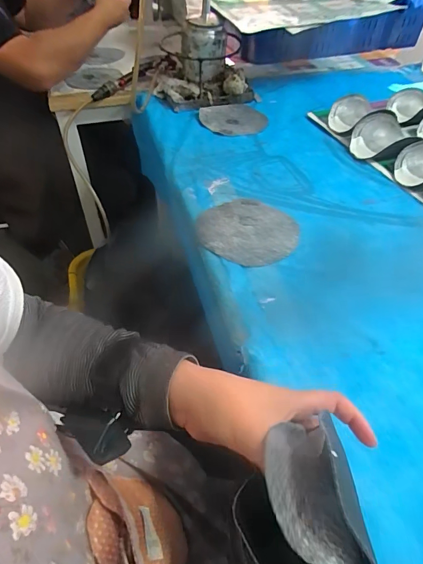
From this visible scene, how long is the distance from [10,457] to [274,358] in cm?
26.4

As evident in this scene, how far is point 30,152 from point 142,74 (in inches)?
13.64

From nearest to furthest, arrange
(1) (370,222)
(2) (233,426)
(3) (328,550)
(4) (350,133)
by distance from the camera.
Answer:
(3) (328,550), (2) (233,426), (1) (370,222), (4) (350,133)

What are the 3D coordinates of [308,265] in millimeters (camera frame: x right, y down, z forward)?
(137, -24, 526)

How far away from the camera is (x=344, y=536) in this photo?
20.9cm

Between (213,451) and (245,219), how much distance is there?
1.194 feet

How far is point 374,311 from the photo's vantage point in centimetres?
46.8

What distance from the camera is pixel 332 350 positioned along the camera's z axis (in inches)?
16.68

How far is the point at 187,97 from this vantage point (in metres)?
0.833

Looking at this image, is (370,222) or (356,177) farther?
(356,177)

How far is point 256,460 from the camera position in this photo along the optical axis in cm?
25.8

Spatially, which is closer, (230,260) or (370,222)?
(230,260)

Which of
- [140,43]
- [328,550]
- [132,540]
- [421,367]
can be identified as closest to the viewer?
[328,550]

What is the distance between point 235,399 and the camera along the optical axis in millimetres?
285

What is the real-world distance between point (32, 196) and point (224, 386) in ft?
3.145

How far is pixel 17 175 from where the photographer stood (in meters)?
0.998

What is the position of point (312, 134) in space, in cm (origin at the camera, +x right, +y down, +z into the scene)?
(21.4, -31.1, 78.4)

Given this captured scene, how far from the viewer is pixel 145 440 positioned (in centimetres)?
51.0

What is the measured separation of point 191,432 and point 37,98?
2.746ft

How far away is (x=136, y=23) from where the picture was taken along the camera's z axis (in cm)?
122.2

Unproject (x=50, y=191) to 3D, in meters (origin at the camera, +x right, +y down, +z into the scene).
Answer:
(-0.441, -0.250, 1.027)

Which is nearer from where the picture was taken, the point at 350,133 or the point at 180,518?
the point at 180,518

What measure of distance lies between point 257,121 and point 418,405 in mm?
662
